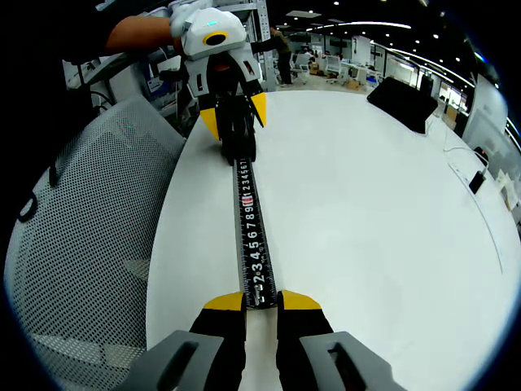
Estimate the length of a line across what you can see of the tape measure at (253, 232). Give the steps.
Real size ≈ 2.5 cm
Edge pixels: (237, 236), (264, 231)
Size in pixels = √((264 − 237)² + (236 − 231)²) = 27 px
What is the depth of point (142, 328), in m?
0.118
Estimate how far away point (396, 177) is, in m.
0.190
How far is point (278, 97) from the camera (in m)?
0.434
